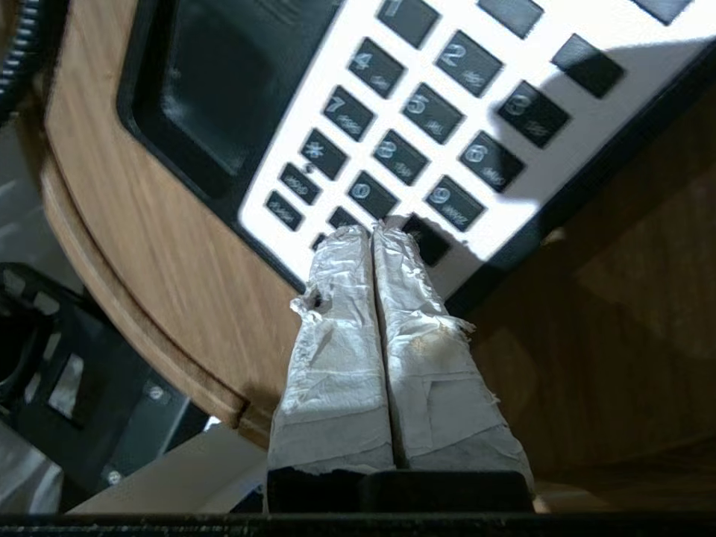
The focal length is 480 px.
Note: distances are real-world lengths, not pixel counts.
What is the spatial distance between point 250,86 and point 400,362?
11.2 cm

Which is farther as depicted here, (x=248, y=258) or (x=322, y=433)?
(x=248, y=258)

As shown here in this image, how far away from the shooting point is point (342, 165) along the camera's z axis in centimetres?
14.3

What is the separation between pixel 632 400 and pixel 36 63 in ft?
0.96

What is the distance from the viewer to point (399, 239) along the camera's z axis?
11.2 cm

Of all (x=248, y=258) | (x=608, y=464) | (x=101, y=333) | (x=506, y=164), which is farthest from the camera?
(x=101, y=333)

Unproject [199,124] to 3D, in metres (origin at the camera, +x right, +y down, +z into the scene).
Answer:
(-0.060, -0.055, 0.179)

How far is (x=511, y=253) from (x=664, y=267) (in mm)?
56

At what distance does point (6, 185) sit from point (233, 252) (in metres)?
0.39

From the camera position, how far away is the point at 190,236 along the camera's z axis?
224mm

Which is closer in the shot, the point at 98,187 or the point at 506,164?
the point at 506,164

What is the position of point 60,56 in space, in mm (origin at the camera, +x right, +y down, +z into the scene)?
(-145, -103, 225)

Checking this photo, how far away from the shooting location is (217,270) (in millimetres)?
222

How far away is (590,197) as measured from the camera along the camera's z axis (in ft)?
0.38

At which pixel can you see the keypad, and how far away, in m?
[410, 154], 0.131 m

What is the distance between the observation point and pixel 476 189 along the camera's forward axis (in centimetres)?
12.7

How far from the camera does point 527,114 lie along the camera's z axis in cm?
11.4

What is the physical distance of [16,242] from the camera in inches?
18.95
